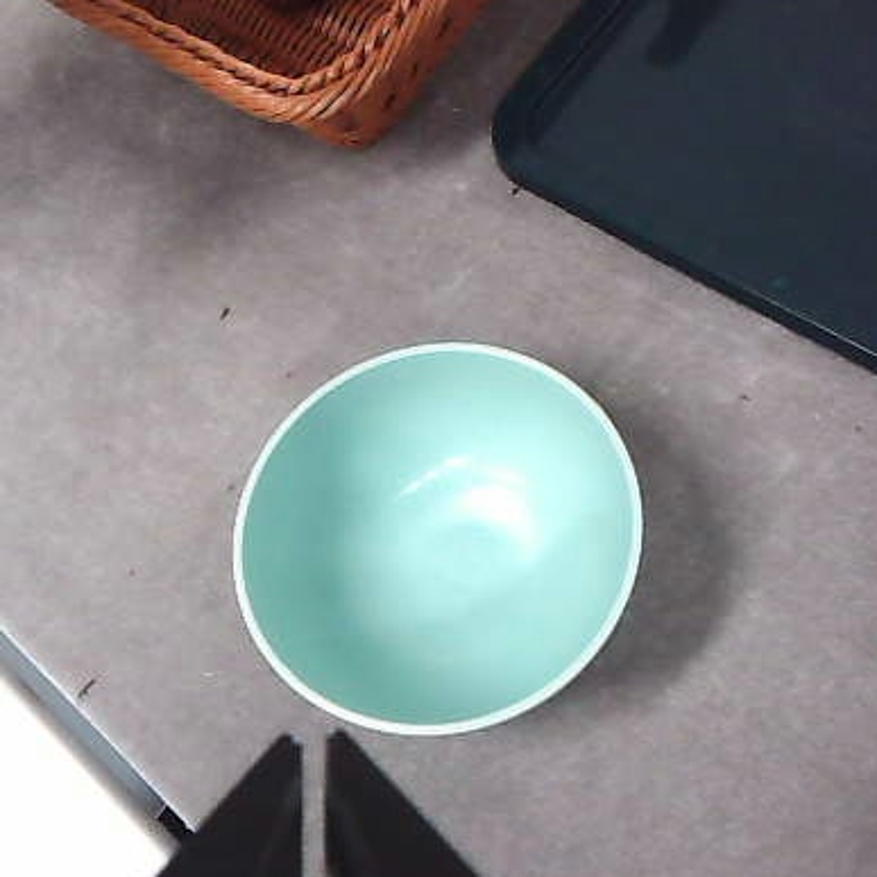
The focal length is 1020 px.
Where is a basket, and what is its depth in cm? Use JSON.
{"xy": [338, 71], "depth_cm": 35.6}
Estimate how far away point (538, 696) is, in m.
0.292
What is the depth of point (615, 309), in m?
0.360
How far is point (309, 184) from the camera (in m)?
0.422
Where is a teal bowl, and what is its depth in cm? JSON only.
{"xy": [438, 524], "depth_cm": 35.5}
